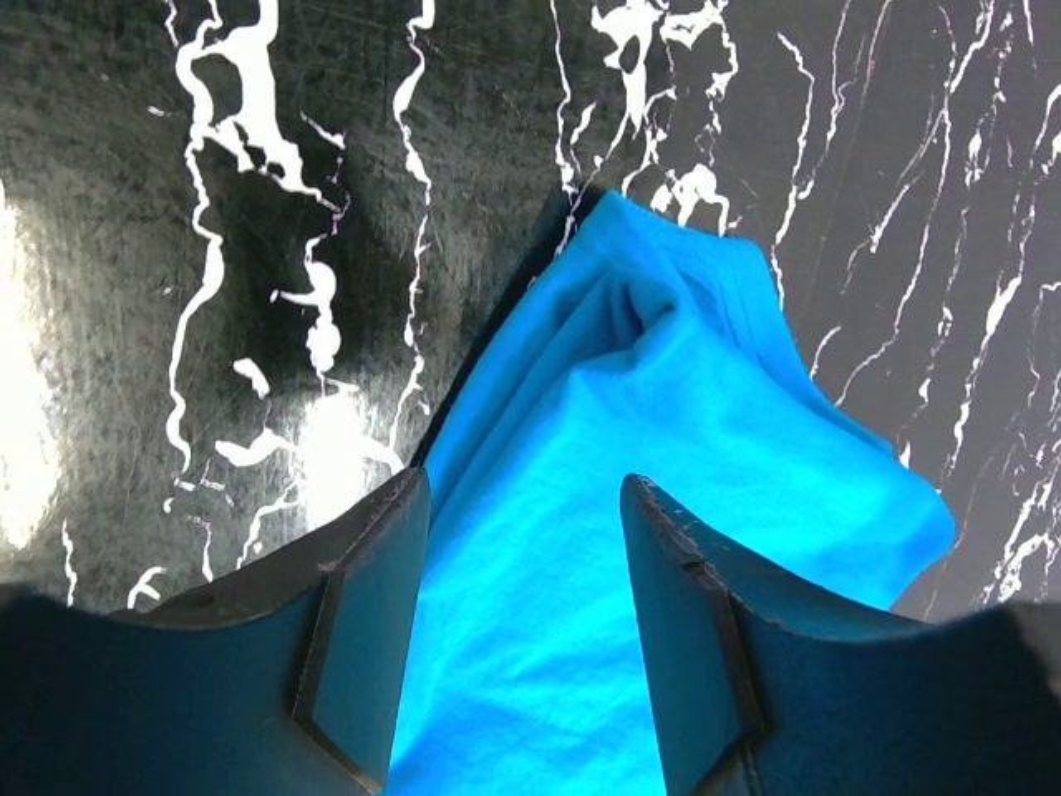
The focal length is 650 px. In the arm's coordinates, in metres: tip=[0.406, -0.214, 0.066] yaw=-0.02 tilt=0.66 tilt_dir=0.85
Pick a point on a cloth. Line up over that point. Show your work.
Cloth: at (647, 360)
Where the gripper would land: (457, 420)
Error right in the picture ≈ 0.048 m
Error up in the picture ≈ 0.018 m
Picture right, in the arm's axes = (cos(yaw), sin(yaw)) = (cos(-0.02), sin(-0.02)) = (1.000, -0.020)
Picture up, in the arm's axes = (-sin(yaw), cos(yaw)) = (0.020, 1.000)
Move = error right · picture right + error up · picture up = 0.048 · (1.000, -0.020) + 0.018 · (0.020, 1.000) = (0.048, 0.017) m
Target = tip + move = (0.406, -0.214) + (0.048, 0.017) = (0.454, -0.197) m
Distance to move = √(0.048² + 0.017²) = 0.051 m
Lined up before the move (within 0.02 m)? 0.051 ≥ 0.02, so no
